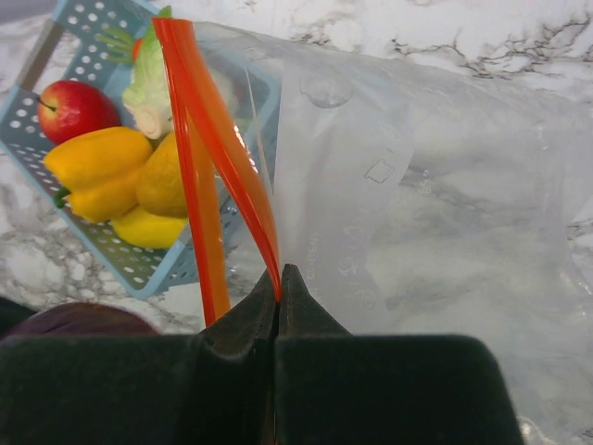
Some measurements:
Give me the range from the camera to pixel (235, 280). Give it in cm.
It's about 36.3 cm away.

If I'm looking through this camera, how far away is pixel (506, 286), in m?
0.279 m, roughly.

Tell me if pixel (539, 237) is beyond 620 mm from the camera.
No

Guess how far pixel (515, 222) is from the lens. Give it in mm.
Pixel (515, 222) sits about 281 mm away.

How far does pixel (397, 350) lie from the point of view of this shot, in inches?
1.3 in, roughly.

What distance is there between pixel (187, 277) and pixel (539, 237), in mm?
Estimated: 298 mm.

